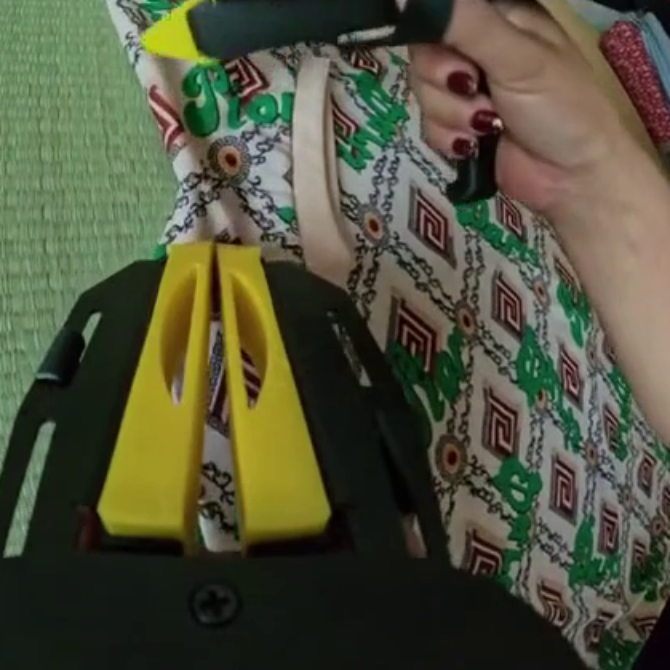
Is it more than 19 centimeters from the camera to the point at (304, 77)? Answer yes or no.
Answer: Yes
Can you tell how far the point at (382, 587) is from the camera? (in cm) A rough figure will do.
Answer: Roughly 6 centimeters.
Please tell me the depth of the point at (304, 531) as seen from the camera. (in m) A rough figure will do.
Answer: Roughly 0.07 meters.
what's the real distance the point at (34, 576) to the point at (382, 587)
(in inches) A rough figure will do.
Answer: That's roughly 2 inches.
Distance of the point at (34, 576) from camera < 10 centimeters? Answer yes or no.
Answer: Yes
